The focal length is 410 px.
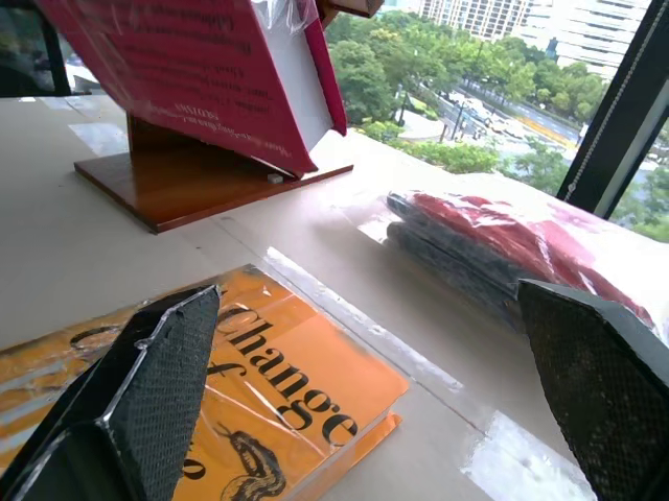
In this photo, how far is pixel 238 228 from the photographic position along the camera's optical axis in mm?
373

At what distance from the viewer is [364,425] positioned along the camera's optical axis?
7.47 inches

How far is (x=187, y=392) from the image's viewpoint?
0.260ft

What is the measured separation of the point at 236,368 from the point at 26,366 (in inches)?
3.84

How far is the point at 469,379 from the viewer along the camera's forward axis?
255mm

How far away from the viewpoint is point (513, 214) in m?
0.325

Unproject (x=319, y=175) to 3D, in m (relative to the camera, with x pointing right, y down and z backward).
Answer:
(-0.011, -0.089, -0.487)

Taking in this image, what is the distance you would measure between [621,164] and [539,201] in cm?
24.2

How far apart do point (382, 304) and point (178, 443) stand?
244mm

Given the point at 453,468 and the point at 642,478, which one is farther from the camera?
the point at 453,468

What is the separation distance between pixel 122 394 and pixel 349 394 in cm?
15.8

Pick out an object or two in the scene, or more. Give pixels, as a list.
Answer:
- clear plastic bag [502, 251]

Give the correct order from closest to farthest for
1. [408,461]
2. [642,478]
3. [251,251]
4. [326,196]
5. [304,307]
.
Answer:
[642,478]
[408,461]
[304,307]
[251,251]
[326,196]

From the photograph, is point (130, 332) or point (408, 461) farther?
point (408, 461)

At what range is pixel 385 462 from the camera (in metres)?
0.197

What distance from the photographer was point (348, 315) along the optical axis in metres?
0.290

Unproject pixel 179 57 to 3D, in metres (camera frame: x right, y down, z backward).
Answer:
(-0.117, -0.152, -0.320)

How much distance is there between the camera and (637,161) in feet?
1.835
